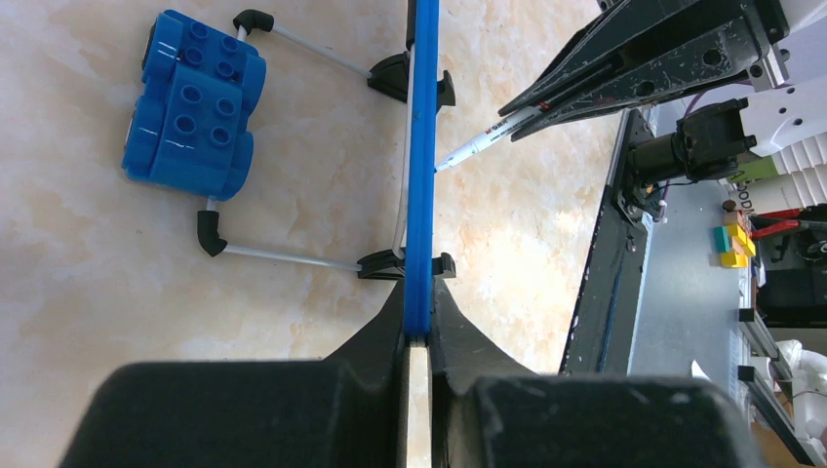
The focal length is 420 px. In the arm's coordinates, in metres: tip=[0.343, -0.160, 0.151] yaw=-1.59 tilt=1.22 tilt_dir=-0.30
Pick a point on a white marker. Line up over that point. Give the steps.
White marker: at (509, 124)
Where the gripper would land: (283, 310)
Error right in the image: about 0.095 m
Error up in the image: about 0.113 m
Image right, in the arm's axes = (cos(yaw), sin(yaw)) = (cos(-1.59), sin(-1.59)) = (-0.019, -1.000)
Image up, in the arm's axes = (-sin(yaw), cos(yaw)) = (1.000, -0.019)
Move = error right * image right + error up * image up = 0.095 * (-0.019, -1.000) + 0.113 * (1.000, -0.019) = (0.111, -0.097) m
New position = tip + move = (0.343, -0.160) + (0.111, -0.097) = (0.454, -0.257) m
Length of the move = sqrt(0.111^2 + (-0.097)^2) = 0.147 m
Lined up before the move (within 0.02 m)? 0.147 >= 0.02, so no
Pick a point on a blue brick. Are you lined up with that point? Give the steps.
Blue brick: at (187, 151)
Where the gripper would land: (283, 310)
Error right in the image: about -0.068 m
Error up in the image: about 0.072 m
Image right, in the arm's axes = (cos(yaw), sin(yaw)) = (cos(-1.59), sin(-1.59)) = (-0.019, -1.000)
Image up, in the arm's axes = (-sin(yaw), cos(yaw)) = (1.000, -0.019)
Move = error right * image right + error up * image up = -0.068 * (-0.019, -1.000) + 0.072 * (1.000, -0.019) = (0.073, 0.067) m
New position = tip + move = (0.343, -0.160) + (0.073, 0.067) = (0.416, -0.093) m
Length of the move = sqrt(0.073^2 + 0.067^2) = 0.099 m
Lined up (within 0.02 m)? 0.099 >= 0.02, so no
